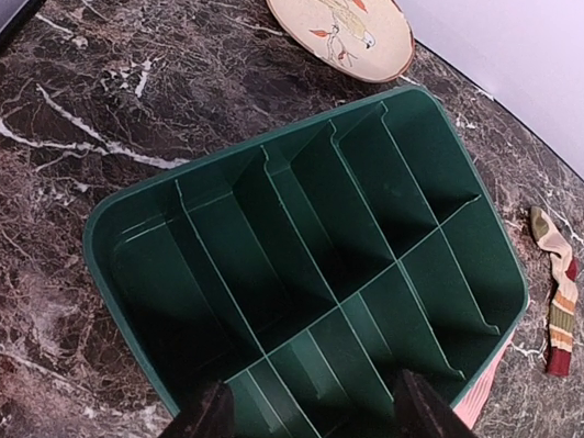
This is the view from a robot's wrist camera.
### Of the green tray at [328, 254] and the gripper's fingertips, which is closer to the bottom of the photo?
the gripper's fingertips

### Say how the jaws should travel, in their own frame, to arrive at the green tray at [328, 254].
right by 1.6 cm, then down by 9.0 cm, then forward by 20.9 cm

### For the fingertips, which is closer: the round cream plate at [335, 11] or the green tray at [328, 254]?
green tray

